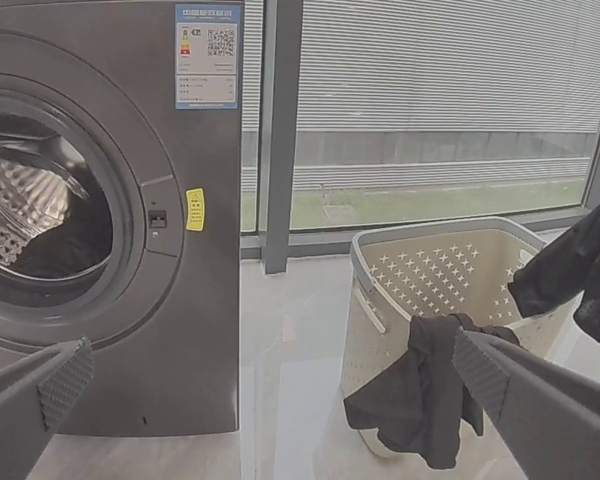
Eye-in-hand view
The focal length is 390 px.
Input: Estimate the extra distance from the camera to the spot at pixel (x=262, y=173) compared with the spot at pixel (x=112, y=382). Use cm.
Output: The camera's distance to the spot at pixel (x=262, y=173) is greater than its distance to the spot at pixel (x=112, y=382) by 48.8 cm.
Input: closer to camera: the spot at pixel (x=504, y=307) or the spot at pixel (x=90, y=454)?
Output: Weighing the spot at pixel (x=504, y=307) against the spot at pixel (x=90, y=454) for camera distance, the nearer is the spot at pixel (x=90, y=454).
Input: Give me the depth of the spot at pixel (x=285, y=254). Use cm.
Output: Seen from the camera, the spot at pixel (x=285, y=254) lies at a depth of 114.2 cm.
Input: Estimate depth: the spot at pixel (x=287, y=237). Use cm.
Output: The depth of the spot at pixel (x=287, y=237) is 111.1 cm.
Input: Let me know the depth of the spot at pixel (x=247, y=264). Use cm.
Output: Along the camera's viewing axis, the spot at pixel (x=247, y=264) is 118.1 cm out.
Input: How far would I have to move to get from the spot at pixel (x=262, y=173) to the spot at pixel (x=287, y=237) in a straight line? Use cm.
Output: The spot at pixel (x=262, y=173) and the spot at pixel (x=287, y=237) sit about 19.7 cm from each other.
Input: dist the spot at pixel (x=504, y=307) to the spot at pixel (x=90, y=454)? Use cm.
Output: The distance separating the spot at pixel (x=504, y=307) and the spot at pixel (x=90, y=454) is roughly 84.4 cm.
Input: what is distance between the spot at pixel (x=247, y=264) and the spot at pixel (x=112, y=382)
Use cm.
Output: The spot at pixel (x=112, y=382) lies at a distance from the spot at pixel (x=247, y=264) of about 65.2 cm.
